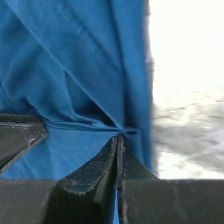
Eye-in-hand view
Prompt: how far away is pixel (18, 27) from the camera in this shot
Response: Around 0.170 meters.

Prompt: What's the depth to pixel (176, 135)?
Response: Around 0.141 meters.

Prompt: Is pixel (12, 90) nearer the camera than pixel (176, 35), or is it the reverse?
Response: Pixel (176, 35).

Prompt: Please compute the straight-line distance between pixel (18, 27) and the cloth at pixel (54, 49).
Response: Around 0.056 meters.

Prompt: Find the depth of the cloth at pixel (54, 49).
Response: Around 0.136 meters.

